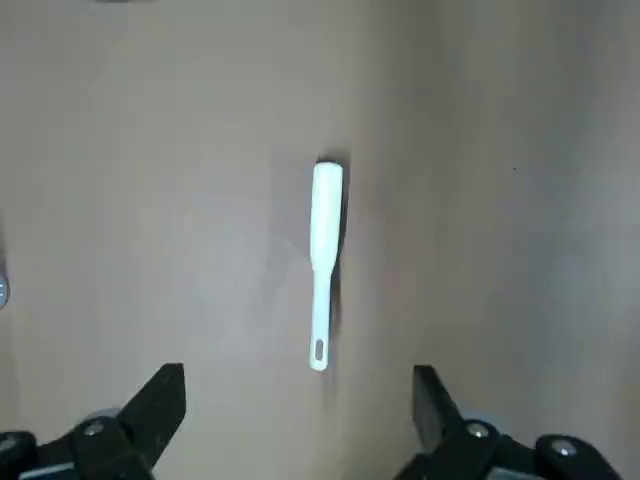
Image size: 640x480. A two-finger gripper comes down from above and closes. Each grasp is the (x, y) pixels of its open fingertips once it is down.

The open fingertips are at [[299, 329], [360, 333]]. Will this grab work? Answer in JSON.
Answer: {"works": false, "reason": "off_balance"}

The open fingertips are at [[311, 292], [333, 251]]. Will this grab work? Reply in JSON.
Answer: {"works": false, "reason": "too_narrow"}

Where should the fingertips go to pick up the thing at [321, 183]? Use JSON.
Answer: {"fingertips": [[303, 259], [342, 261]]}

